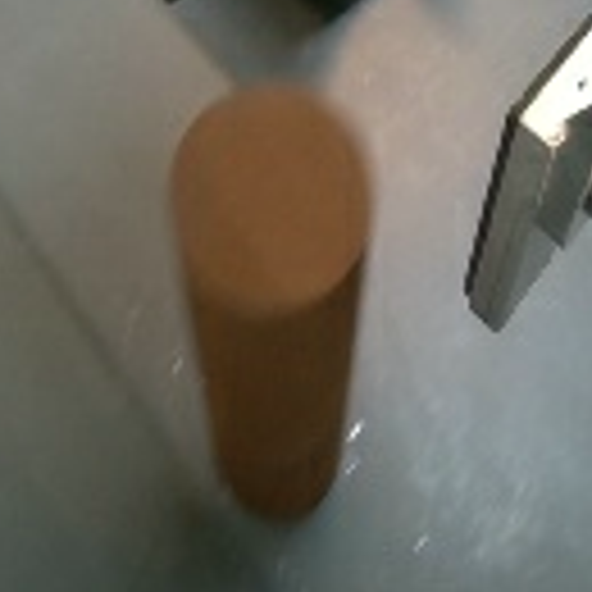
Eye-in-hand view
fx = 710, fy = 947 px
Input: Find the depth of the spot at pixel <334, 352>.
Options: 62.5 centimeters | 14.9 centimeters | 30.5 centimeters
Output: 14.9 centimeters
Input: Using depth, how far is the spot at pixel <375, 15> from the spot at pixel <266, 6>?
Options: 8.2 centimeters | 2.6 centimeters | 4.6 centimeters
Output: 4.6 centimeters
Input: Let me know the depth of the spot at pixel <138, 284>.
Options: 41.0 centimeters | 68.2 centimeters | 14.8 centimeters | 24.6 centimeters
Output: 24.6 centimeters
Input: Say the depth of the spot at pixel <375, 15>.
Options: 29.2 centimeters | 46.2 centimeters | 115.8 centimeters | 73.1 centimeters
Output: 29.2 centimeters
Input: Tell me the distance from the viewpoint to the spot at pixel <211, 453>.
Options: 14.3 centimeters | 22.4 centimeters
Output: 22.4 centimeters
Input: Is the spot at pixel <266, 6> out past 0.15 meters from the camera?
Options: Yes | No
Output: Yes
